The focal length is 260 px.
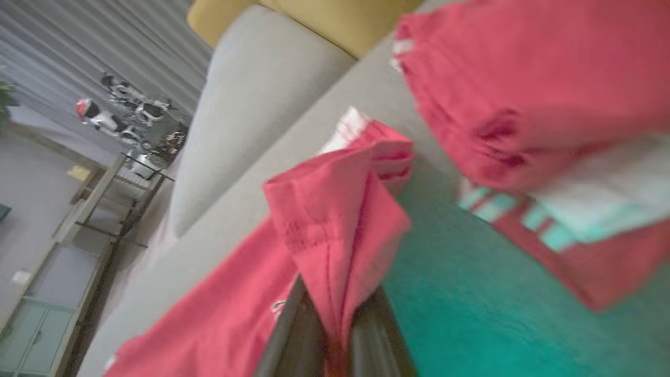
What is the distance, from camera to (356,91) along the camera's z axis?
0.24m

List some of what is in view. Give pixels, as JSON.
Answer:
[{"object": "red cloth", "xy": [335, 220]}]

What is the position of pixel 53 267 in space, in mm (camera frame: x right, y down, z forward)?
(-2086, 427, 1809)

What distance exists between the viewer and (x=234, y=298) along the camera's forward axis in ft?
0.54

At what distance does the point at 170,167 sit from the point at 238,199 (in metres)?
3.11

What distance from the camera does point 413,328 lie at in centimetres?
11.1

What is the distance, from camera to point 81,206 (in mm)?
2293

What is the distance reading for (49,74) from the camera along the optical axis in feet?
8.75

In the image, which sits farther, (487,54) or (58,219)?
(58,219)

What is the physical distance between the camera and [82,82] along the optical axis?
2.81 meters

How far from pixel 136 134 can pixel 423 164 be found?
3.86m

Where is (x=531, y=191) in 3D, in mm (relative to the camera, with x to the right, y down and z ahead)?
(70, -6, 90)

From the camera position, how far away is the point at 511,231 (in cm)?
10.1

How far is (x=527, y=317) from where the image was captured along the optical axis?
0.09 meters

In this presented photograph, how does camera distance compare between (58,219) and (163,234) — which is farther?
(58,219)

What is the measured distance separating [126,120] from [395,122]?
152.04 inches

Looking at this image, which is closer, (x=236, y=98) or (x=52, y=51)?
(x=236, y=98)

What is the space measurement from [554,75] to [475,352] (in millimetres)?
110
